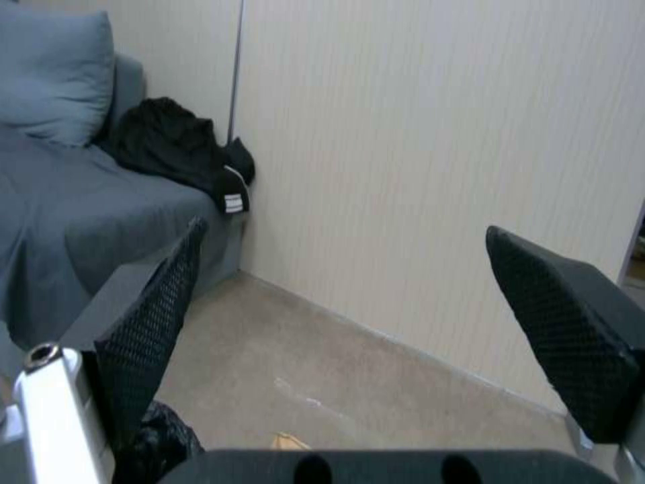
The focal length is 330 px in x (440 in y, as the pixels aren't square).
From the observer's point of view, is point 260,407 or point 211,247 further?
point 211,247

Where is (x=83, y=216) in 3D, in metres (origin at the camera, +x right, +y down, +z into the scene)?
(-0.495, -0.044, 0.676)

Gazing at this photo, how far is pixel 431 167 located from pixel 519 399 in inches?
24.46

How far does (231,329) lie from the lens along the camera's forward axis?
102.7 cm

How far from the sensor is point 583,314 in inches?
3.08

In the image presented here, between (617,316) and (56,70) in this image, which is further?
(56,70)

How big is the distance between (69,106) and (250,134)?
0.617m

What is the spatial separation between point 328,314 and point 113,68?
104.4cm

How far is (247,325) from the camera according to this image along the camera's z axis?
1065 millimetres

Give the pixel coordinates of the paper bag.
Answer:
[288,442]

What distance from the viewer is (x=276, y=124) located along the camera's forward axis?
1201 millimetres

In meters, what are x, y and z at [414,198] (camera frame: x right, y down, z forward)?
(0.297, -0.114, 1.087)

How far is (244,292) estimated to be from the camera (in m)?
1.237

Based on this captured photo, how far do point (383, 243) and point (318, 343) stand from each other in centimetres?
33.5

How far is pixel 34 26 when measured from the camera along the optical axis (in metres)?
1.174

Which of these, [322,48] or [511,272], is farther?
[322,48]

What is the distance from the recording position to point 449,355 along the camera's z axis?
3.672 feet

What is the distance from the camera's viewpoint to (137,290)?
85 mm
